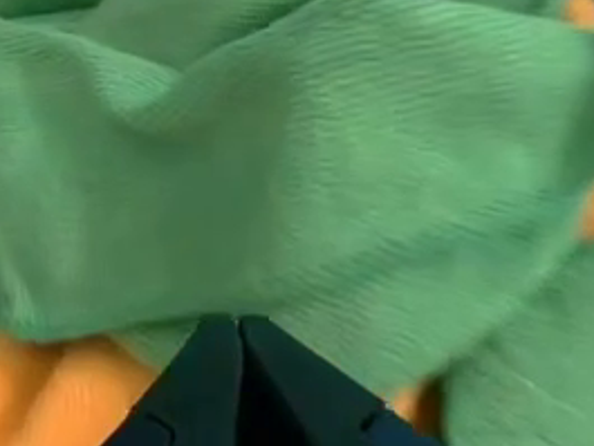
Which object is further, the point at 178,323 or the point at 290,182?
the point at 178,323

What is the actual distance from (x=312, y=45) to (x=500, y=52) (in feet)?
0.131

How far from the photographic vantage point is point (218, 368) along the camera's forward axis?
0.084 meters

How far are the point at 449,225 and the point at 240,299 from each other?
0.156ft

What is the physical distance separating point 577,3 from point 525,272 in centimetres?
9.8

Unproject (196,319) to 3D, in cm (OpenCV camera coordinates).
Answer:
(-2.5, 2.3, 17.4)

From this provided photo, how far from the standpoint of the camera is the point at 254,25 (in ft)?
0.633

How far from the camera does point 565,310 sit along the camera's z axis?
181mm

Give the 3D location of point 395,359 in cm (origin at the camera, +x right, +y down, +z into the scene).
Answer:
(2.1, 3.0, 16.4)

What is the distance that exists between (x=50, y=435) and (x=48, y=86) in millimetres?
98

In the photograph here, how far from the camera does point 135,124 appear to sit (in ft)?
0.604

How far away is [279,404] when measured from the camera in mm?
77

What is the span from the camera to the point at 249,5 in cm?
19.3

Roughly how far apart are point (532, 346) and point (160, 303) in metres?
0.087

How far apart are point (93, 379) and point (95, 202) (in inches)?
1.82

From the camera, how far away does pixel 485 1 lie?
18.9 centimetres

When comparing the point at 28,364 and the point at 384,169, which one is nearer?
the point at 384,169

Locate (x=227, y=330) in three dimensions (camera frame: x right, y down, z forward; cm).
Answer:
(-1.0, 1.5, 9.8)

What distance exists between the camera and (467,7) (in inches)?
6.38

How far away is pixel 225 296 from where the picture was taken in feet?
0.543
